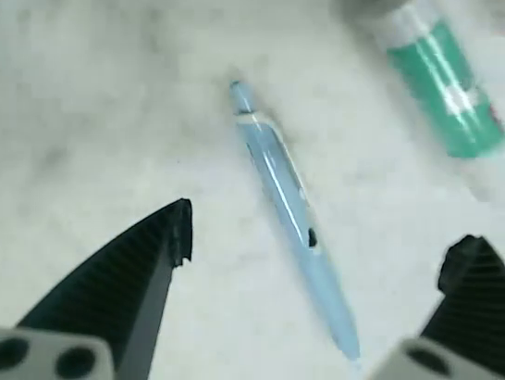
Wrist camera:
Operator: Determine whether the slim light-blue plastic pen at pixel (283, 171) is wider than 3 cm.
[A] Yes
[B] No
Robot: [B]
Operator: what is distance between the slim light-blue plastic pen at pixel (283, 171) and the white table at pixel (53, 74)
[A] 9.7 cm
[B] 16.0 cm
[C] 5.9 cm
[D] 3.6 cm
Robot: [A]
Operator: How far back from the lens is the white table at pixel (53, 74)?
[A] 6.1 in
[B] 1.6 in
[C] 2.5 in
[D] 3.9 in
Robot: [A]
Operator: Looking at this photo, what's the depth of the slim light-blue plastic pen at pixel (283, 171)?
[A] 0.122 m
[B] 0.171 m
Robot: [B]
